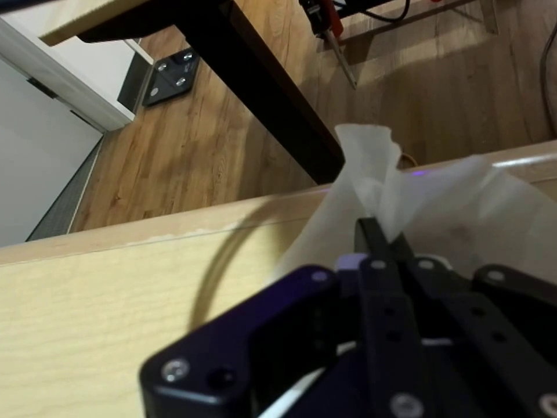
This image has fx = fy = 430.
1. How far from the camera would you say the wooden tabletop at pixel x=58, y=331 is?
~26.7 cm
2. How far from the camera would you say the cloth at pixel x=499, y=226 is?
~15.5 cm
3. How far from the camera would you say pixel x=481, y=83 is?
~109.4 cm
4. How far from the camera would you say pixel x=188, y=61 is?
~193.3 cm
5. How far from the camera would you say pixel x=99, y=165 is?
~192.8 cm
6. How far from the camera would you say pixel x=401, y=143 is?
~113.7 cm
